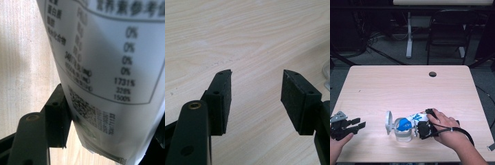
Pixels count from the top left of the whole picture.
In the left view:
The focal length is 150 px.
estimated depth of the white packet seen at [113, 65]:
0.05 metres
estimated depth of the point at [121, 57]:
0.05 metres
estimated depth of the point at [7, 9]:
0.15 metres
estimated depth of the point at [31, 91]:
0.19 metres
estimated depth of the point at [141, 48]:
0.04 metres
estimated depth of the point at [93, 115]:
0.07 metres
